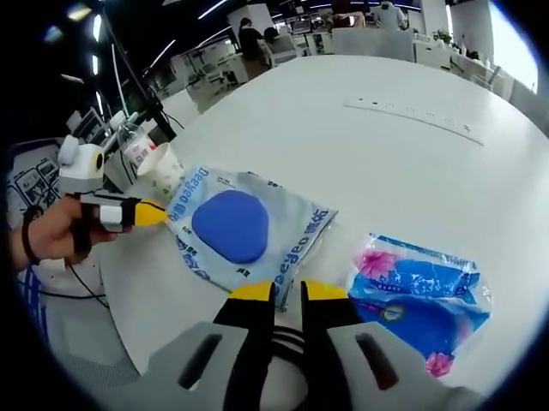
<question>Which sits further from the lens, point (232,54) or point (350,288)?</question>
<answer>Point (232,54).</answer>
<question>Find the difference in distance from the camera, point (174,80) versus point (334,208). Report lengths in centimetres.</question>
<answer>Roughly 312.6 centimeters.</answer>
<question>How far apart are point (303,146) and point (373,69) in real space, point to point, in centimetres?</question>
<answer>Roughly 47.5 centimeters.</answer>
